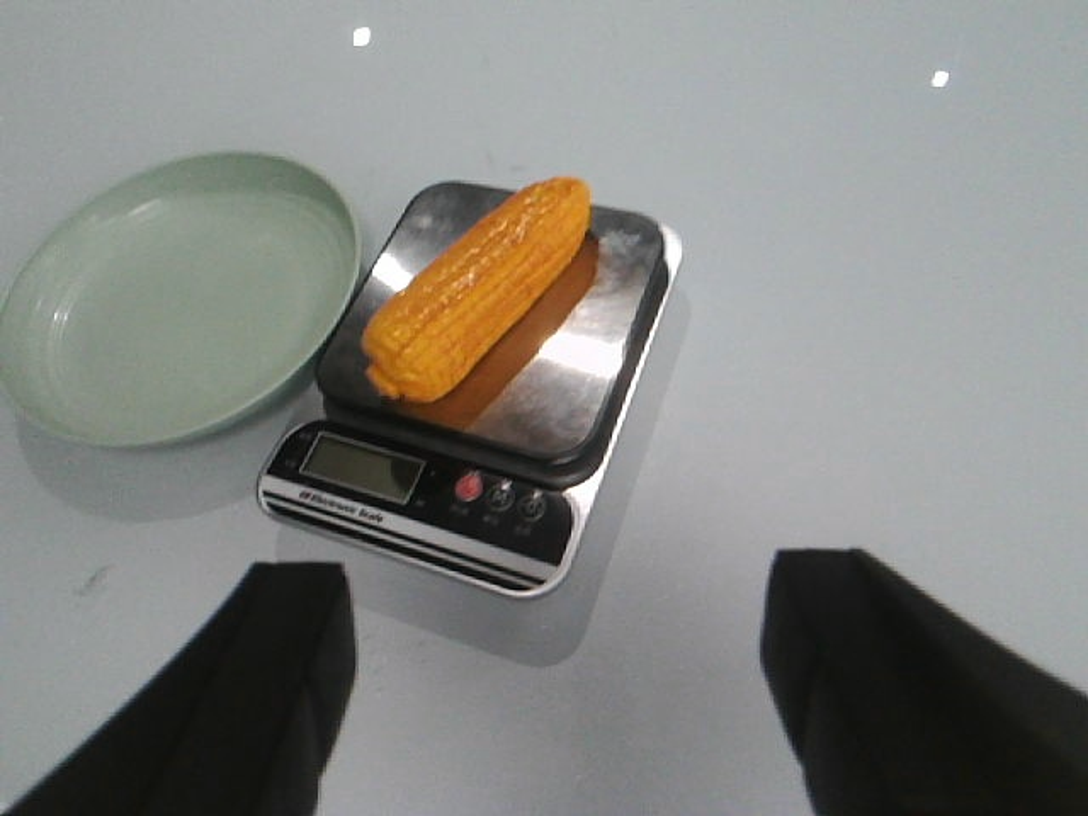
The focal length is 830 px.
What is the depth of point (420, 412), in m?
0.36
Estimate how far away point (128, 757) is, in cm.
7.5
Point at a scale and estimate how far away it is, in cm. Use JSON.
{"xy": [470, 485], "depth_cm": 35.4}
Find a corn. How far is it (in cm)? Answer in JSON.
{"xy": [439, 323], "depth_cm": 33.8}
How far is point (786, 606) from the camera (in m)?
0.10
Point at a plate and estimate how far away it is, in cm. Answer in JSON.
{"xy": [175, 305], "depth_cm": 45.7}
